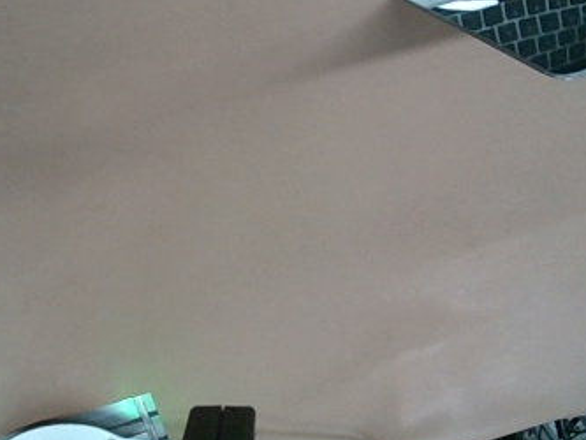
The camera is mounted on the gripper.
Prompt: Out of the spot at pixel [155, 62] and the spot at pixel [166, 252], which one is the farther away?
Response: The spot at pixel [166, 252].

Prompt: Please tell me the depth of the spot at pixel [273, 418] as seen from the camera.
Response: Around 72.1 cm.

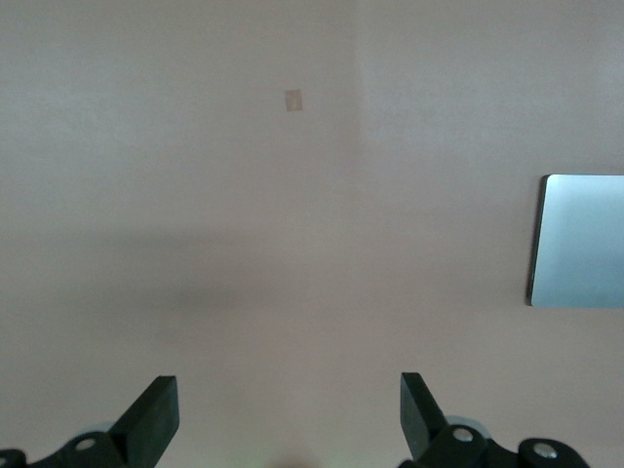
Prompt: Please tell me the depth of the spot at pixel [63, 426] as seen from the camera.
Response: Around 64.3 cm.

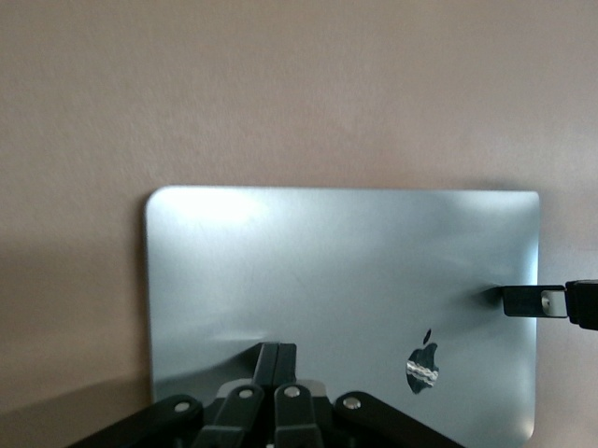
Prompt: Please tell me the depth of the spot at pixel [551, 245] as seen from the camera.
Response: Around 33.1 cm.

